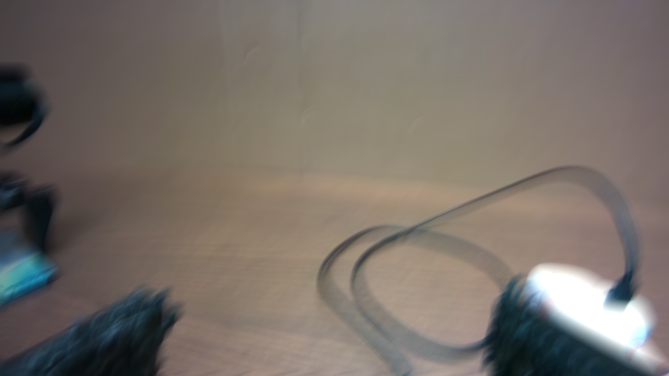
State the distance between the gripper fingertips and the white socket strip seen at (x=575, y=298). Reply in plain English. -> Estimated at 0.28 m.
